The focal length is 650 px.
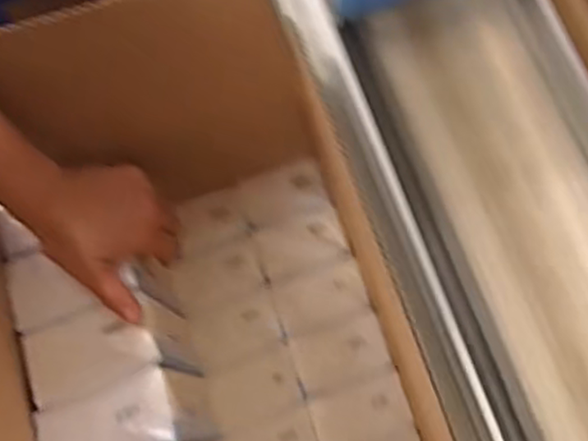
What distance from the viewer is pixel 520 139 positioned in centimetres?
49.5

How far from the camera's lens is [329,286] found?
2.136 ft

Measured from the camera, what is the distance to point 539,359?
466mm

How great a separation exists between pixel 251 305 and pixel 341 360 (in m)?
0.100

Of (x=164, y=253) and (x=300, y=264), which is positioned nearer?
(x=164, y=253)

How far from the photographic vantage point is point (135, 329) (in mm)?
526

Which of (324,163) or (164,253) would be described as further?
(324,163)

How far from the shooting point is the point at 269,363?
63.8 cm

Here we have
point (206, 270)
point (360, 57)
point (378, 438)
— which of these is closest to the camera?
point (360, 57)

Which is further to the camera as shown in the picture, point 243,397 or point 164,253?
point 243,397

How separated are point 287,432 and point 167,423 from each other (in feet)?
0.511

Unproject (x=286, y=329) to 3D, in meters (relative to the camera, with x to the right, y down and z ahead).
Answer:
(-0.003, 0.100, 0.652)

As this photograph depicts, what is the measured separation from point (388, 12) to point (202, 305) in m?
0.334

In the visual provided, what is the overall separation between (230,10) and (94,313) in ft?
0.830

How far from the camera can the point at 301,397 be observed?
639 mm

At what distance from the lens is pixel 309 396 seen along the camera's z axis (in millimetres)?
639

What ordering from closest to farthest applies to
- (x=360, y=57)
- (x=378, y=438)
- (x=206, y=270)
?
(x=360, y=57), (x=378, y=438), (x=206, y=270)

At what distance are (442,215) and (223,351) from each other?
0.839ft

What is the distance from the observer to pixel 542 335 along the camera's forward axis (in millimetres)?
468

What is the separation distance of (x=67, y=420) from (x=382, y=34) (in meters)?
0.359

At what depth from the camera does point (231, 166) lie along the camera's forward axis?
0.670 metres

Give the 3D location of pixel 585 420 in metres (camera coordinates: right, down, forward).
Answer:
(0.203, 0.138, 0.454)

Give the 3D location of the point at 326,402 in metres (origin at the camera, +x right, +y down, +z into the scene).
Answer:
(0.034, 0.162, 0.633)
